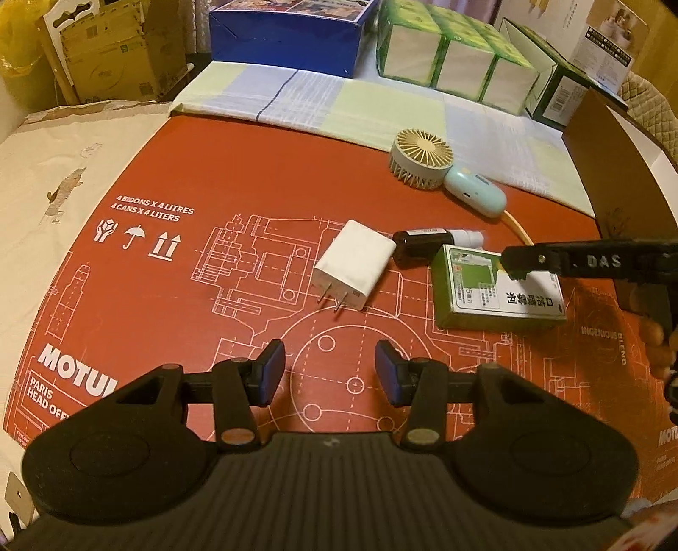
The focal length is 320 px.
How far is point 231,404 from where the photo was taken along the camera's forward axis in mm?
74

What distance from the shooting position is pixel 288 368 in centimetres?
19.8

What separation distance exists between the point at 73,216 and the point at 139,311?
0.605 meters

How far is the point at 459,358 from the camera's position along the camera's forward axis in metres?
0.212

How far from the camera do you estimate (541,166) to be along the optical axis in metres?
0.354

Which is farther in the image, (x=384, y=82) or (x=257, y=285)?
(x=384, y=82)

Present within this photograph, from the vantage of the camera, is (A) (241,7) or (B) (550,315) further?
(A) (241,7)

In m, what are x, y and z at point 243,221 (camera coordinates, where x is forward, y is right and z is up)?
(0.255, -0.073, 0.040)

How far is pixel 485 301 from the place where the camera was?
0.669 ft

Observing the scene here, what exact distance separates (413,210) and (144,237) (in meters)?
0.242

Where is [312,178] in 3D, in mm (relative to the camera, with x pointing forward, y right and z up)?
(290, -18, 85)

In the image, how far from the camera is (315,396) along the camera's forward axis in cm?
19.1

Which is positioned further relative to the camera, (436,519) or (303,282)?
(303,282)

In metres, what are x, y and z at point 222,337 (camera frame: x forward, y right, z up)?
(0.204, -0.074, -0.046)

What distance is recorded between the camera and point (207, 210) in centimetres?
25.9

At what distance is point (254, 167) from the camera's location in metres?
0.291

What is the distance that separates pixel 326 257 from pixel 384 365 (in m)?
0.104

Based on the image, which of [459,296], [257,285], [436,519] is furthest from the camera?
[257,285]

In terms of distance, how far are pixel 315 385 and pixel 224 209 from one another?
16.5 cm

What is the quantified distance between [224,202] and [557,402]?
271 mm

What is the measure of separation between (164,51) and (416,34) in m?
0.953

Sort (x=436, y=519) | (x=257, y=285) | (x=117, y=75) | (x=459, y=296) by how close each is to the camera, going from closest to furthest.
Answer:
(x=436, y=519) < (x=459, y=296) < (x=257, y=285) < (x=117, y=75)

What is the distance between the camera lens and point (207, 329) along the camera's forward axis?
205 millimetres
